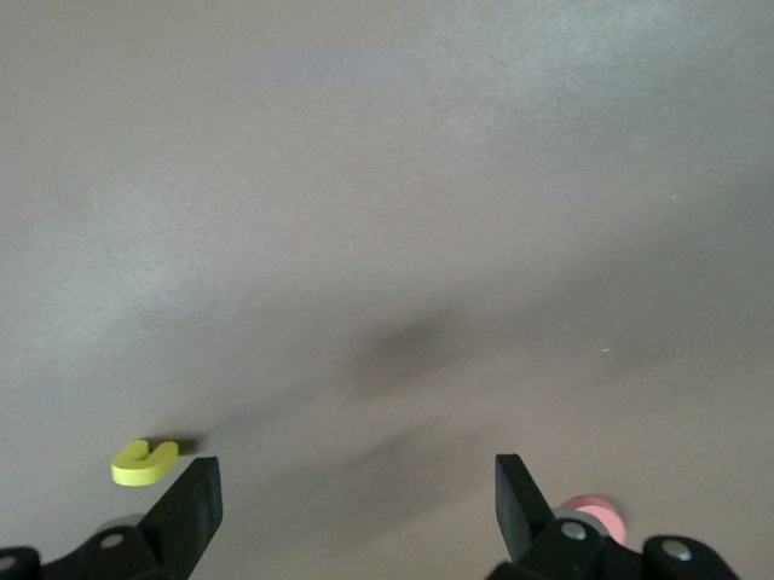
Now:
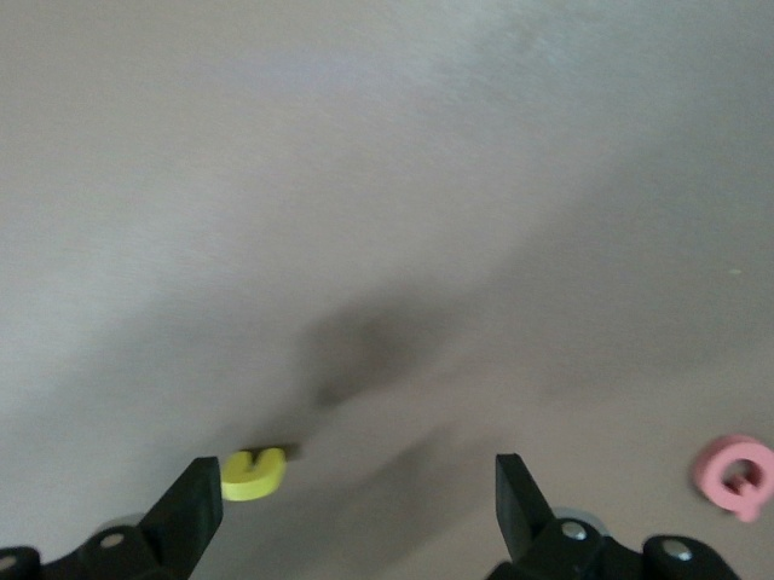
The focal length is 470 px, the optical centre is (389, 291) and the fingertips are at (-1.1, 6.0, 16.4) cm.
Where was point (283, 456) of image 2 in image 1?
[177, 449]
